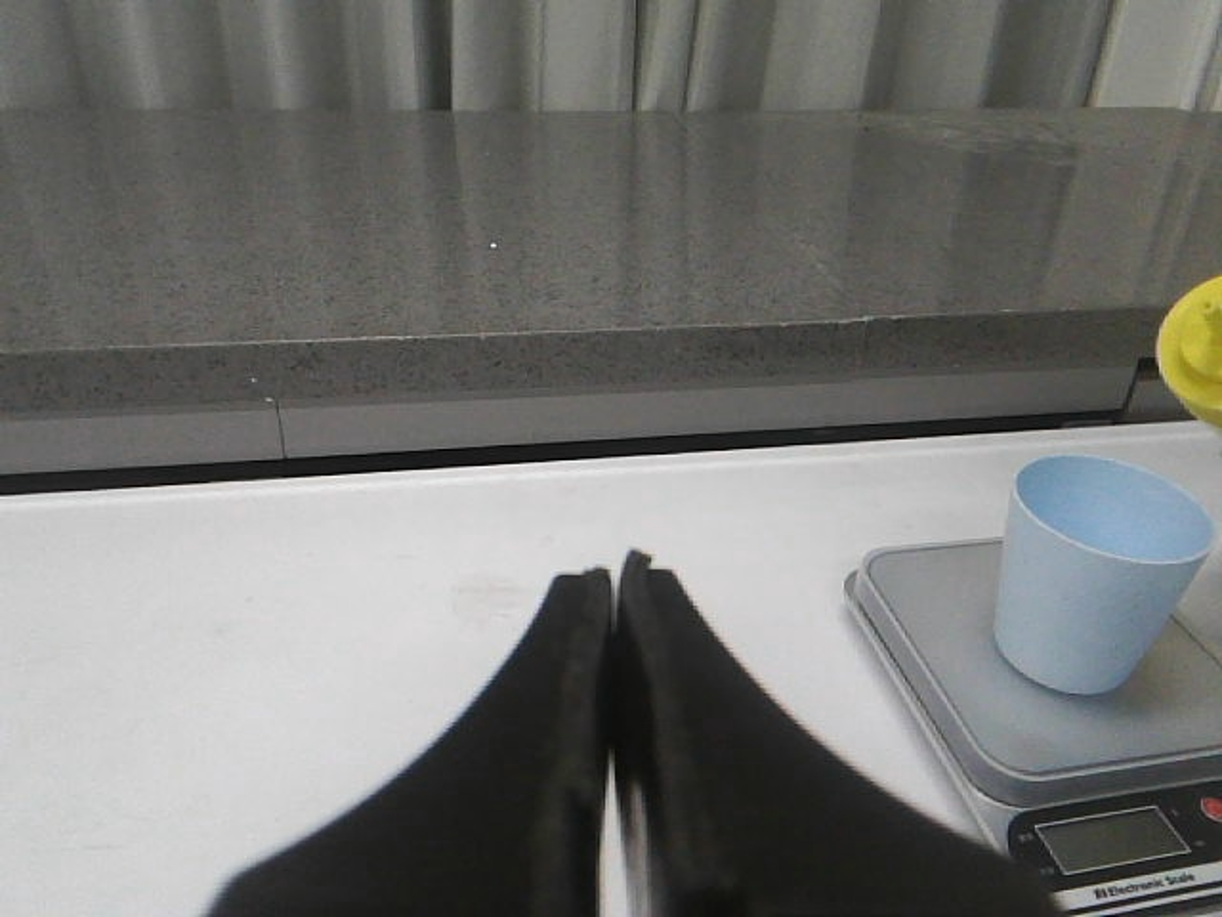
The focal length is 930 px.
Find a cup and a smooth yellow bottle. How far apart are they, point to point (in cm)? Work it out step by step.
Cup: pixel (1093, 625), depth ≈ 37.7 cm
Smooth yellow bottle: pixel (1190, 335), depth ≈ 39.8 cm
Difference across the image ≈ 12.9 cm
Depth difference = 39.8 − 37.7 = 2.1 cm
Total distance = √(difference across the image² + depth difference²) = √(12.9² + 2.1²) = 13.1 cm
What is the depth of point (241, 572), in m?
0.515
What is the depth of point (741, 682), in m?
0.090
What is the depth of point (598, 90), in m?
1.113
